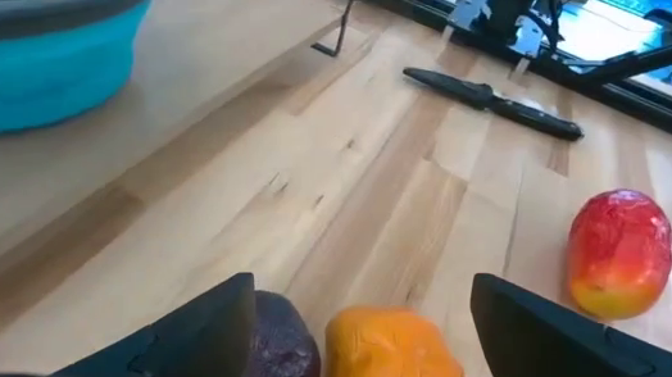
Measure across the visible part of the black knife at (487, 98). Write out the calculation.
True span ≈ 19.8 cm
Edge pixels: (410, 68), (581, 136)
Span in pixels = √((581 − 410)² + (136 − 68)²) = 184 px
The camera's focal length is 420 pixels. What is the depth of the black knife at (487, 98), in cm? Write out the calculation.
Distance = focal length × true span / span in pixels = 420 × 19.8 / 184 = 45.2 cm
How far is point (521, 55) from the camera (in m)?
0.538
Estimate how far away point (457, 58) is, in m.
0.525
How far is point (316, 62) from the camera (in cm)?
43.3
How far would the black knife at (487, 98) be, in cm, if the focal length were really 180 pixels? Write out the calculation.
Distance = focal length × true span / span in pixels = 180 × 19.8 / 184 = 19.4 cm
